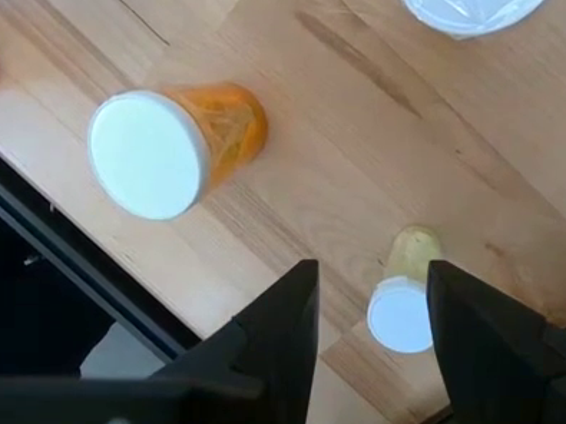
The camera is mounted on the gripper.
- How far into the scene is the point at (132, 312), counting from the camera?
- 27.6cm
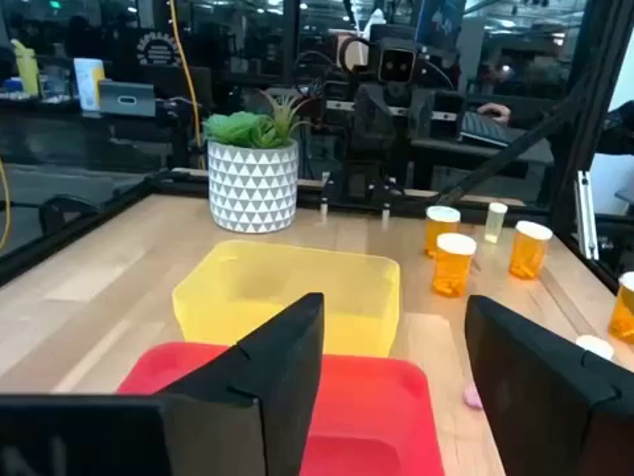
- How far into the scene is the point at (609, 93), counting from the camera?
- 63.1cm
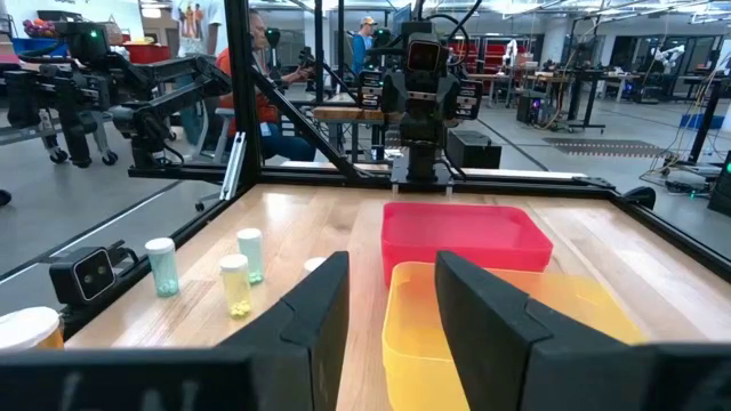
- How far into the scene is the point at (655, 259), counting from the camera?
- 50.5cm
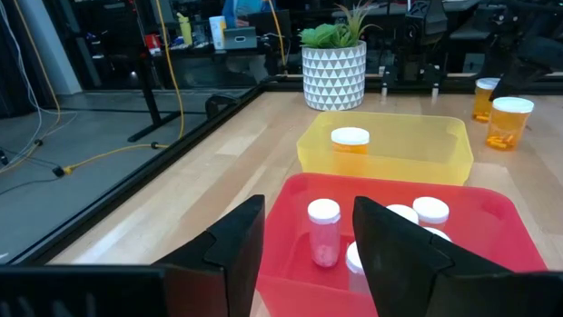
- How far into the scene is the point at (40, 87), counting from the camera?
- 360.7cm
